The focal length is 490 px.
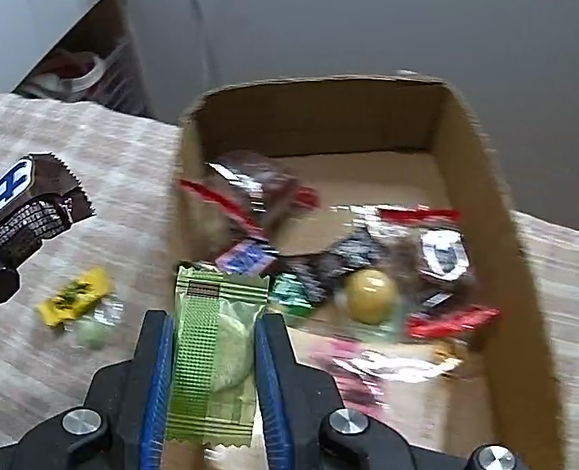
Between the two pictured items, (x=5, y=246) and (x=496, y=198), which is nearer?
(x=5, y=246)

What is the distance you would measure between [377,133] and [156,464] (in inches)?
10.96

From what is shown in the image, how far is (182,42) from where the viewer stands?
79.2 centimetres

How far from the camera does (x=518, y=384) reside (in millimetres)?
223

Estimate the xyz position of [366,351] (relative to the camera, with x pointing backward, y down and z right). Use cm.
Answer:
(-22.3, 5.4, 3.7)

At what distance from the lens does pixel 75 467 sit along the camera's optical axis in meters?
0.07

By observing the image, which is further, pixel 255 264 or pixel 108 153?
pixel 108 153

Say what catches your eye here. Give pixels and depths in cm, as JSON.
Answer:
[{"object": "pale green candy", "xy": [97, 334], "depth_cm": 26.4}, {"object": "tablecloth", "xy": [13, 402], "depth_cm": 24.3}, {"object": "green wafer packet", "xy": [209, 362], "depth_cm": 12.2}, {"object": "yellow candy", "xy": [73, 299], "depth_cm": 27.0}]

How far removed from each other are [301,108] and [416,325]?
0.484ft

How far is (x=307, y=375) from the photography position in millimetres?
96

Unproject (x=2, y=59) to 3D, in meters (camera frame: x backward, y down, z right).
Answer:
(-0.528, -0.226, -0.364)

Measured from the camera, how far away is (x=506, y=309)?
0.24 m

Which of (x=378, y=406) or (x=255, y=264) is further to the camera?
(x=255, y=264)

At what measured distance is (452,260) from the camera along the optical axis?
252mm

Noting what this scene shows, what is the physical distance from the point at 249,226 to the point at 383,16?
19.39 inches

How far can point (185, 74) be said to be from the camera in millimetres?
855

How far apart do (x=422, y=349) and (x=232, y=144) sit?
175 mm

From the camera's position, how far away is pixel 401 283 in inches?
10.38
